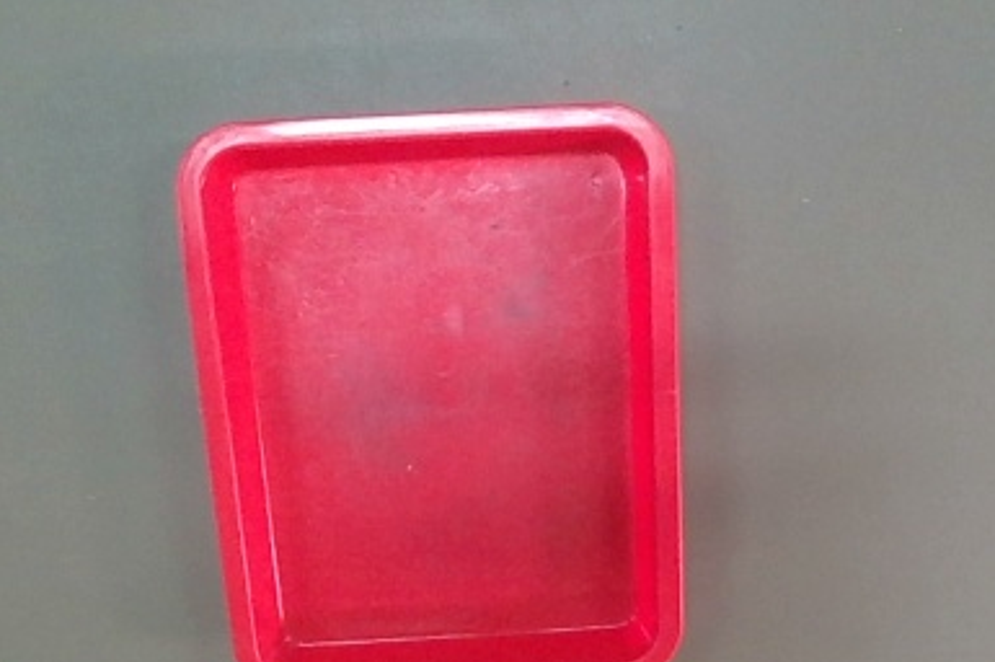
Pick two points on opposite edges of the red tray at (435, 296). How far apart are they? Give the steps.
Physical size ~ 26.4 cm
Edges: (205, 415), (678, 391)
Size in pixels = sqrt((678 - 205)**2 + (415 - 391)**2) = 474 px
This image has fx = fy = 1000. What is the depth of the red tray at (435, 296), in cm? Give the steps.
Distance = focal length * physical size / size in pixels = 1000 * 26.4 / 474 = 55.7 cm
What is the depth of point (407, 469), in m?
0.591
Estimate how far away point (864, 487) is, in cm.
60.4
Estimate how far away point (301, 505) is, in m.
0.593
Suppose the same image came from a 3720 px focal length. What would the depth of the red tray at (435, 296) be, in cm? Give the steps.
Distance = focal length * physical size / size in pixels = 3720 * 26.4 / 474 = 207.2 cm
